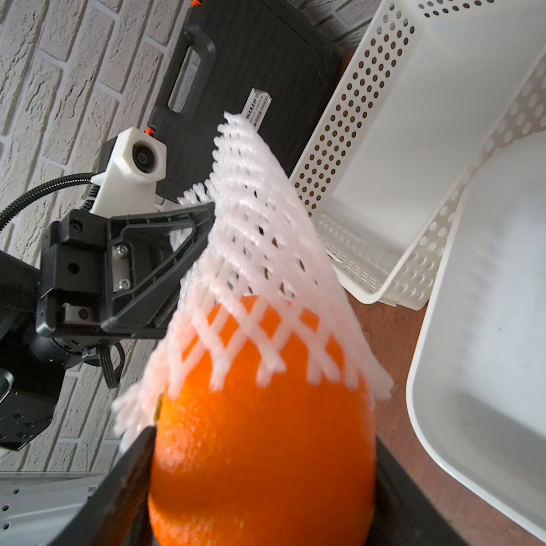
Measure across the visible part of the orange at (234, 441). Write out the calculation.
True span ~ 5.2 cm
Edge pixels: (156, 441), (374, 441)
Span in the image = 374 - 156 = 218 px
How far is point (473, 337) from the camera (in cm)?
27.3
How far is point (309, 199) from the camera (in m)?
0.499
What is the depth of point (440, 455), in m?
0.226
